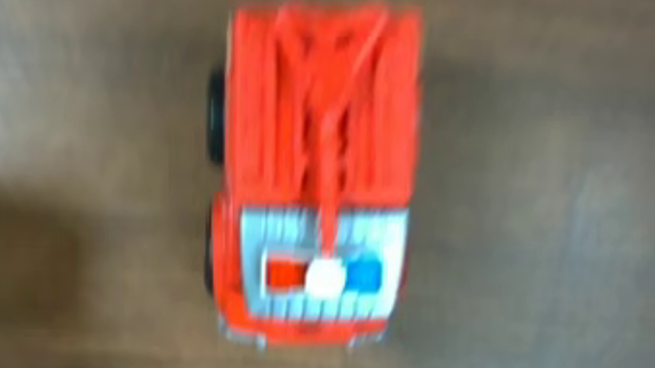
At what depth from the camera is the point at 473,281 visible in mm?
232

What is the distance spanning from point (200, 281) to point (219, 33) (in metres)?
0.09

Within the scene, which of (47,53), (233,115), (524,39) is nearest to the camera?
(233,115)

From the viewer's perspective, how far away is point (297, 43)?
0.15 m

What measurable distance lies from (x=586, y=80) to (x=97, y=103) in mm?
170

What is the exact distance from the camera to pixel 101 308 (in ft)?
0.71

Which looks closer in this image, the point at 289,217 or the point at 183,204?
the point at 289,217

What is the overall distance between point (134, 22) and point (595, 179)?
0.17 meters

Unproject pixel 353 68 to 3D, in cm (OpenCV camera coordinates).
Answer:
(0.6, -2.7, 14.9)

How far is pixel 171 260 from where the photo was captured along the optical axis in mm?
218

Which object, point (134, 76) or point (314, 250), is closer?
point (314, 250)

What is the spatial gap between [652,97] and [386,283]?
13.8 centimetres

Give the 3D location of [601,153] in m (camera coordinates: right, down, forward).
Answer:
(0.097, -0.011, 0.233)

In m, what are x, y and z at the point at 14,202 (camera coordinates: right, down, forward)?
(-0.108, 0.006, 0.209)

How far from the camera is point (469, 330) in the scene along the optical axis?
0.768 ft

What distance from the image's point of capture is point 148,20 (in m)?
0.21

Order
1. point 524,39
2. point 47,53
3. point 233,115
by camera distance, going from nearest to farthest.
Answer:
point 233,115
point 47,53
point 524,39

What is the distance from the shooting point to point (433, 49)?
22.1 centimetres

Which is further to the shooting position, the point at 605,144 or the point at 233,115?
the point at 605,144

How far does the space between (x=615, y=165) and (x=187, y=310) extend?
16.2cm

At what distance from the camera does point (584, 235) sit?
23.6 cm

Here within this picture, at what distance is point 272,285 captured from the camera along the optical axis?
15.3 cm

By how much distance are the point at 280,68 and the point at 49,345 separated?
0.457ft
